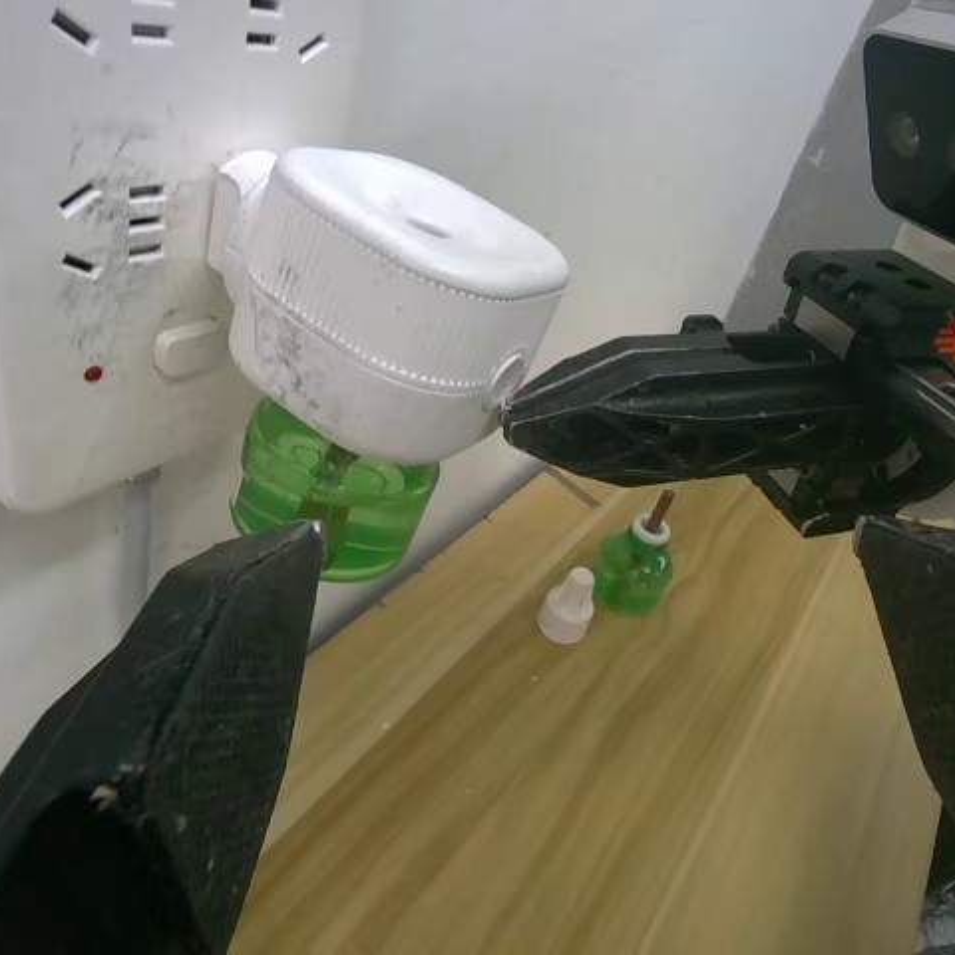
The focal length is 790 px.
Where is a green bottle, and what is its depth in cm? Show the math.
Location: (287, 456)
Edges: (243, 469), (414, 534)
Size in pixels = sqrt((414 - 243)^2 + (534 - 469)^2) = 183 px
Actual size ≈ 3.7 cm
Depth = focal length * actual size / size in pixels = 790 * 3.7 / 183 = 16.0 cm
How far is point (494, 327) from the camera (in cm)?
12.7
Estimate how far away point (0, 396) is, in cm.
14.4
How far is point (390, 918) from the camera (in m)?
0.291
